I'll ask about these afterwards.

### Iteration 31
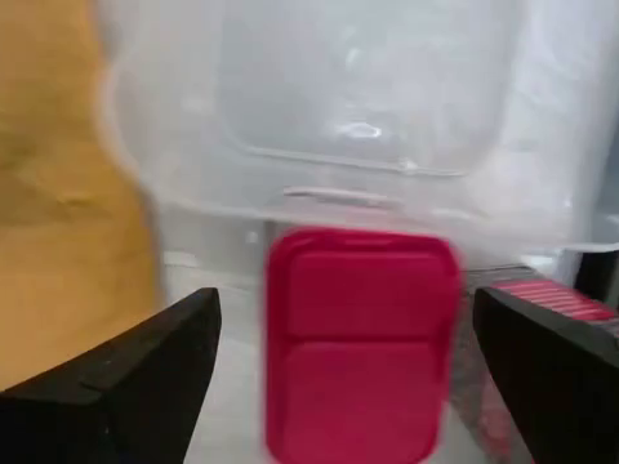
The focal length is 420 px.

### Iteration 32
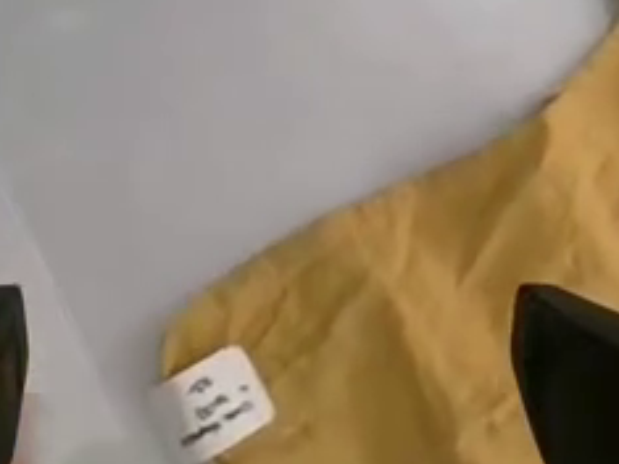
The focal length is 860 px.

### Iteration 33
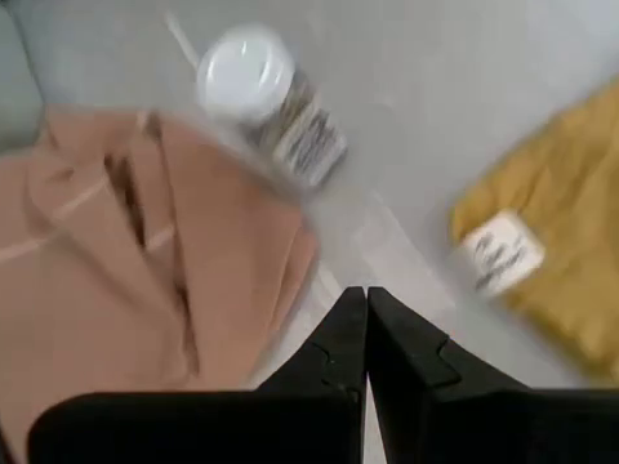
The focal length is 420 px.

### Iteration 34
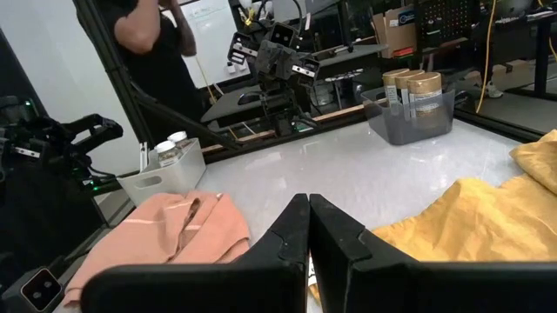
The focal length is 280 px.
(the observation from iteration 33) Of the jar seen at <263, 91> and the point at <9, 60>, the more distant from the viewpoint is the point at <9, 60>.
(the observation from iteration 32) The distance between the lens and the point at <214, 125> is 39.6 cm.
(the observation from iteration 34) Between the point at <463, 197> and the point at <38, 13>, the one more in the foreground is the point at <463, 197>.
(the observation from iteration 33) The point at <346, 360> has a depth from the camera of 6.7 cm.
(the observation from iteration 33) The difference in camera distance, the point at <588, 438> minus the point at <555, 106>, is -21.3 cm.
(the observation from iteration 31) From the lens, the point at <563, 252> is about 18.9 cm away.
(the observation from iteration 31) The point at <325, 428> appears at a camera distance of 11.8 cm.
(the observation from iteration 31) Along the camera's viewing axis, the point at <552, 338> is 7.7 cm out.
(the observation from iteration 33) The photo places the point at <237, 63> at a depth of 19.3 cm.
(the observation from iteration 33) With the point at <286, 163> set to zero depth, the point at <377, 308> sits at -14.3 cm.
